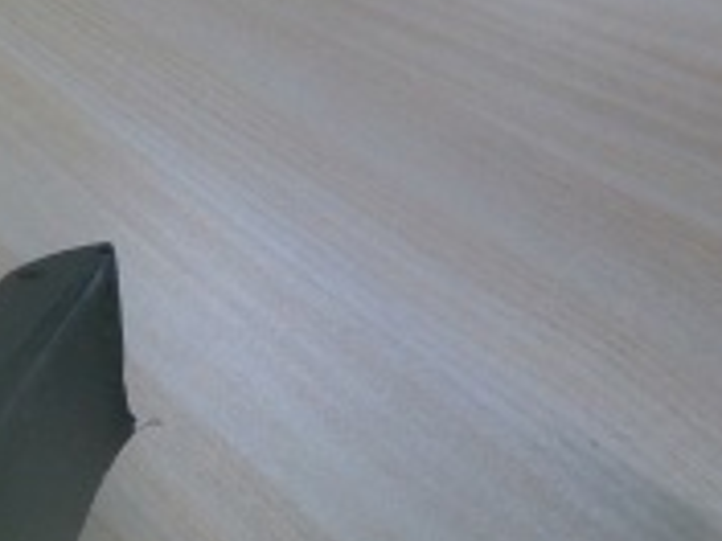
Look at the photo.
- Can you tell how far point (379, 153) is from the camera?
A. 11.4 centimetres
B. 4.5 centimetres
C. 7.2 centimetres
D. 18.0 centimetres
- D
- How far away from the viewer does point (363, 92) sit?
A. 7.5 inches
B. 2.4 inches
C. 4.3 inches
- A
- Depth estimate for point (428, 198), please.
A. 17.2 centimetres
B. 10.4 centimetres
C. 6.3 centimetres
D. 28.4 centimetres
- A
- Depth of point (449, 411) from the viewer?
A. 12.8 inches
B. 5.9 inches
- B
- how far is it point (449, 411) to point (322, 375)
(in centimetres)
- 2.3 centimetres
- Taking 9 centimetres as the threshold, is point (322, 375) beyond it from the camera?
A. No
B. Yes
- B
